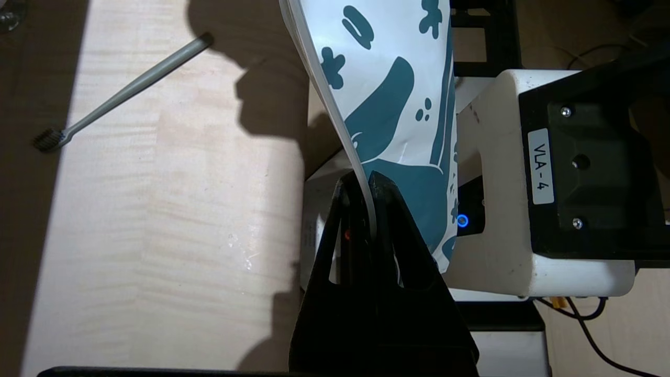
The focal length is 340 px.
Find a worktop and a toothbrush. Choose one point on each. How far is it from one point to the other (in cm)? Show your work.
Worktop: pixel (157, 210), depth ≈ 29.0 cm
Toothbrush: pixel (120, 94), depth ≈ 29.9 cm
Offset across the image ≈ 10.9 cm
Depth offset = 29.9 − 29.0 = 0.9 cm
Straight-line distance = √(offset across the image² + depth offset²) = √(10.9² + 0.9²) = 10.9 cm
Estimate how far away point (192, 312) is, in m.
0.279
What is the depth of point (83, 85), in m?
0.304
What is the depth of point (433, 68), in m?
0.125
